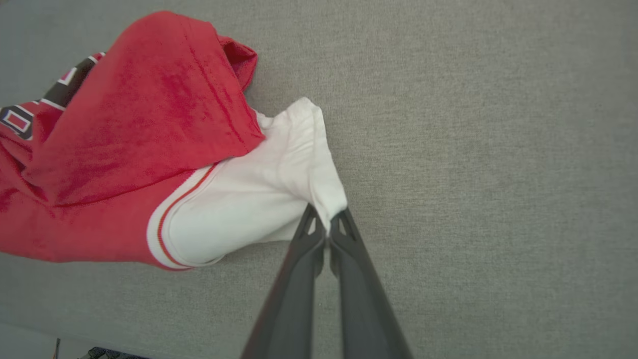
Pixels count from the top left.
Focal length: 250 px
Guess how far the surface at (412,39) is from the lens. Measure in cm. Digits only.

19.1

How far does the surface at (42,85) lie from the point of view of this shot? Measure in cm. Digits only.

25.8

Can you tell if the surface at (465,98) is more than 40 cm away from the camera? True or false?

False

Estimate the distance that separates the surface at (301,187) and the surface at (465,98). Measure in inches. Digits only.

5.6

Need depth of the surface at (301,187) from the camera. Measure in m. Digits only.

0.109

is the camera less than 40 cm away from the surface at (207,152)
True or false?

True

